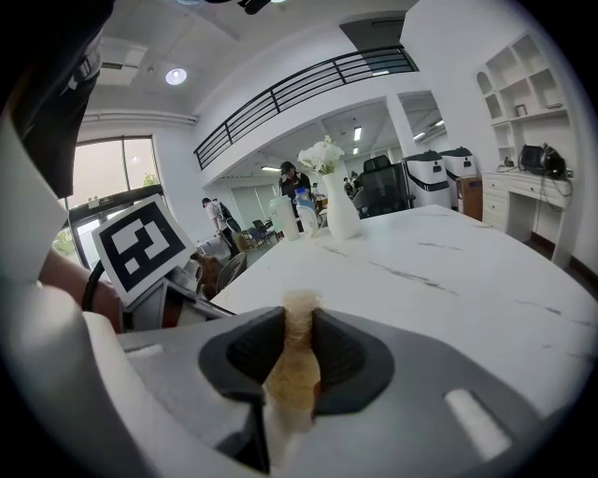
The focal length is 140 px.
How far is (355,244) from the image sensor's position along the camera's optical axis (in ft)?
1.231

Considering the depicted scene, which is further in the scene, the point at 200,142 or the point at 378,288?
the point at 200,142

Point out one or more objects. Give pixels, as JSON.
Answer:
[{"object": "tan sponge", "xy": [292, 359]}]

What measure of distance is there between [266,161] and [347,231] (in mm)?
4740

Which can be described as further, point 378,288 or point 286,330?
point 378,288

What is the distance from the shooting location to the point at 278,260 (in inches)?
17.21

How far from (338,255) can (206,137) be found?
16.631 feet

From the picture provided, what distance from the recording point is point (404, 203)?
153.6cm

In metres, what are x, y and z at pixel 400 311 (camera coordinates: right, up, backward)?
(0.126, -0.092, -0.143)

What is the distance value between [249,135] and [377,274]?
3688 millimetres

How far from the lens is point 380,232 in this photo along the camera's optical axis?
38.7 cm

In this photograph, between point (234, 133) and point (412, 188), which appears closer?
point (412, 188)

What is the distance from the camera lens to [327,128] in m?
3.088

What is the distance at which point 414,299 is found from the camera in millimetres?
149

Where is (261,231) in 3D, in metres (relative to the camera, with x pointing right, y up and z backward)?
(-1.401, 0.234, -4.986)

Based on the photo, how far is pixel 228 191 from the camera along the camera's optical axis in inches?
182.74

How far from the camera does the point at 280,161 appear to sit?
4589 mm

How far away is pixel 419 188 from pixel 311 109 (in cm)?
233.1
